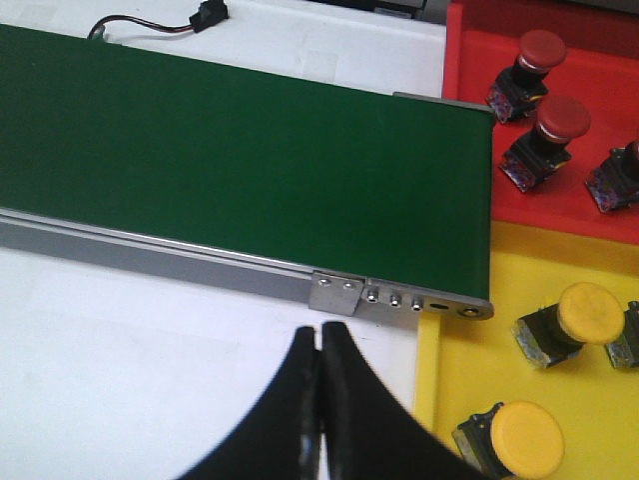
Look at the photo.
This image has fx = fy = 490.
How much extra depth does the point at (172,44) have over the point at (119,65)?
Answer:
11.0 cm.
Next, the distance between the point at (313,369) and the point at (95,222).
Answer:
26.2 cm.
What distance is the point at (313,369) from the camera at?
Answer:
9.1 cm.
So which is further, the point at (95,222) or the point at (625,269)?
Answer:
The point at (625,269).
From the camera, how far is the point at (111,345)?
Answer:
34.5 cm.
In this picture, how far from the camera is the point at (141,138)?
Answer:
34.1 cm.
